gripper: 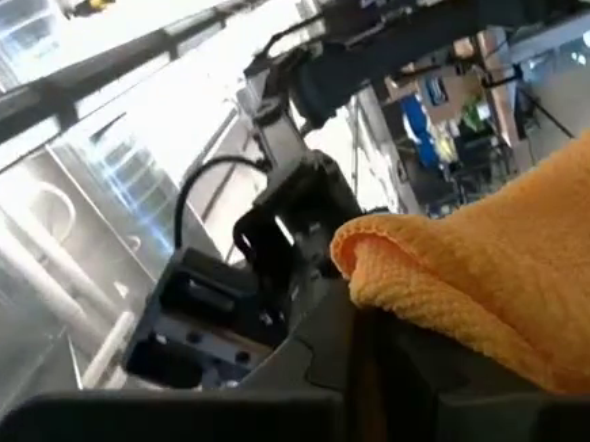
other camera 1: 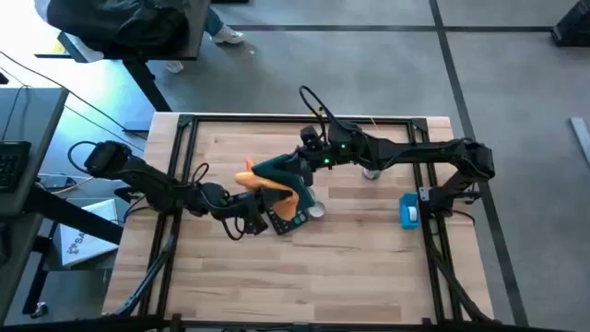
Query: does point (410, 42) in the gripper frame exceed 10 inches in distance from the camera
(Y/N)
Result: Y.
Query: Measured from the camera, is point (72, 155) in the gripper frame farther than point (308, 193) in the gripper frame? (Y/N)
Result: Y.
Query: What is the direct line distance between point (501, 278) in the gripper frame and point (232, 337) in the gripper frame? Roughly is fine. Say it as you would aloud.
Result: Five inches.
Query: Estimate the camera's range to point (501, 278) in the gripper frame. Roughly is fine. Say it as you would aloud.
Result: Three inches.
